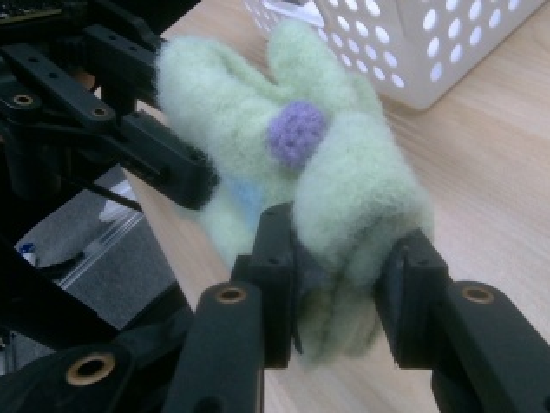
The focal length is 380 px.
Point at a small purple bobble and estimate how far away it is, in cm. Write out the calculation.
Position in the image: (297, 127)
Endpoints: (277, 159), (313, 104)
Size in pixels = sqrt((313 - 277)**2 + (159 - 104)**2) = 66 px
Physical size ~ 1.6 cm
Depth = focal length * physical size / size in pixels = 380 * 1.6 / 66 = 9.2 cm
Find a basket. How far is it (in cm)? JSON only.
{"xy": [412, 42], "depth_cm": 17.7}
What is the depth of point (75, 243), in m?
1.42
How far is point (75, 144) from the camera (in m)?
0.13
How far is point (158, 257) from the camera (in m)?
1.19
